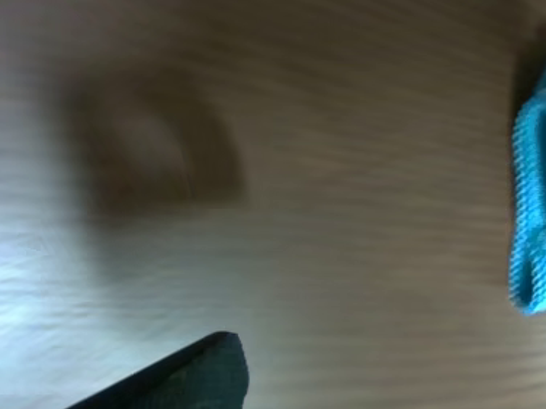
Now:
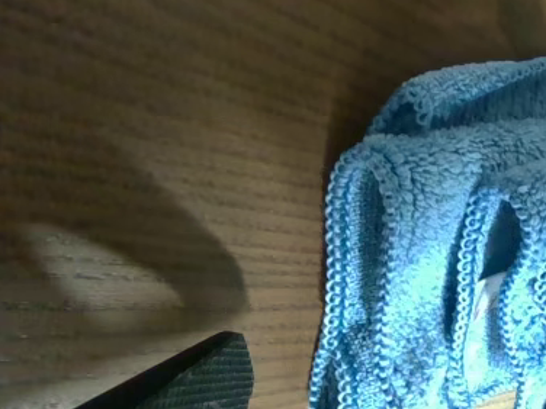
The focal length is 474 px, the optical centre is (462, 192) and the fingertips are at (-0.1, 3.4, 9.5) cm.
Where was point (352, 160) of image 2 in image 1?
[529, 107]
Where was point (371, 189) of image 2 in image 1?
[545, 126]
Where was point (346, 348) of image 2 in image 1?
[533, 241]
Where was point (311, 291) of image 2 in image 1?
[503, 208]
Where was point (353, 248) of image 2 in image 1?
[534, 169]
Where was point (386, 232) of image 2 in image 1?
out of view
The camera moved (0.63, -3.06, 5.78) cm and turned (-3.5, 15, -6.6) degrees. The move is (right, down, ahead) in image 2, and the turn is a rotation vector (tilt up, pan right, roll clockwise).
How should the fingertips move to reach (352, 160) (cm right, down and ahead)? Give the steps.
In image 1: (529, 107)
Lens distortion: small
Corrected for the turn = (529, 107) rotated by (3.5, -15, 6.6) degrees = (416, 78)
Parallax in y = 78 − 160 = -82 px
Pixels from centre = 78 − 192 = -114 px
Depth = (focal length × move down − pixels from centre × move ahead) ÷ parallax = (474 × (-3.06) − (-114) × 5.78) ÷ (-82) = (-1450.44 − (-658.92)) ÷ (-82) = -791.52 ÷ (-82) = 9.7 cm
Right of the camera = (x − centre x) × depth ÷ focal length = (352 − 462) × 9.7 ÷ 474 = -2.3 cm
Down from the camera = (y − centre y) × depth ÷ focal length = (160 − 192) × 9.7 ÷ 474 = -0.7 cm
From the fingertips = (right, down, depth) − fingertips = (-2.3, -0.7, 9.7) − (-0.1, 3.4, 9.5) = (-2.2, -4.1, 0.2) cm
Between the fingers? no
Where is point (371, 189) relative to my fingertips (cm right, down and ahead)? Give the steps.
In image 1: (545, 126)
Lens distortion: small
Corrected for the turn = (545, 126) rotated by (3.5, -15, 6.6) degrees = (429, 100)
Parallax in y = 100 − 189 = -89 px
Pixels from centre = 100 − 192 = -92 px
Depth = (focal length × move down − pixels from centre × move ahead) ÷ parallax = (474 × (-3.06) − (-92) × 5.78) ÷ (-89) = (-1450.44 − (-531.76)) ÷ (-89) = -918.68 ÷ (-89) = 10.3 cm
Right of the camera = (x − centre x) × depth ÷ focal length = (371 − 462) × 10.3 ÷ 474 = -2.0 cm
Down from the camera = (y − centre y) × depth ÷ focal length = (189 − 192) × 10.3 ÷ 474 = -0.1 cm
From the fingertips = (right, down, depth) − fingertips = (-2.0, -0.1, 10.3) − (-0.1, 3.4, 9.5) = (-1.9, -3.5, 0.8) cm
Between the fingers? no
